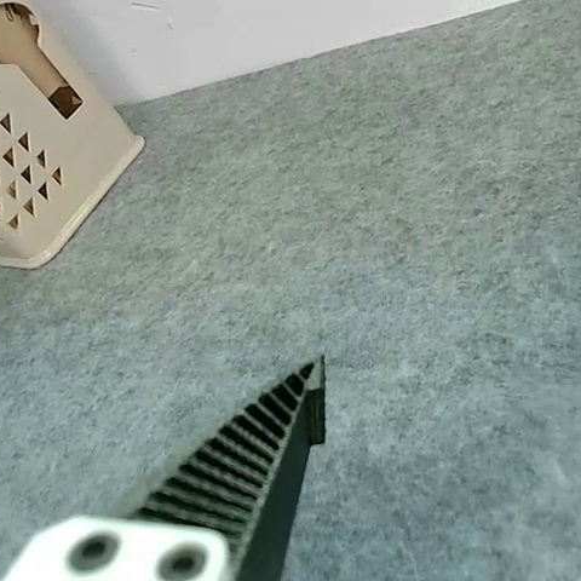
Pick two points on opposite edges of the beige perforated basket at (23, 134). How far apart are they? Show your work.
True size ≈ 15.5 cm
Edge pixels: (53, 30), (53, 257)
Size in the image = 257 − 30 = 227 px
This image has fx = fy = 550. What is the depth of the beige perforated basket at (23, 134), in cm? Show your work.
Distance from the camera = focal length × true size ÷ size in the image = 550 × 15.5 ÷ 227 = 37.6 cm
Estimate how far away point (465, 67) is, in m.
0.34
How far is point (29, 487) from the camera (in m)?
0.26
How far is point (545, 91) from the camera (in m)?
0.30
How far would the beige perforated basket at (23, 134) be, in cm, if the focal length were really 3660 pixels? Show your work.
Distance from the camera = focal length × true size ÷ size in the image = 3660 × 15.5 ÷ 227 = 249.9 cm
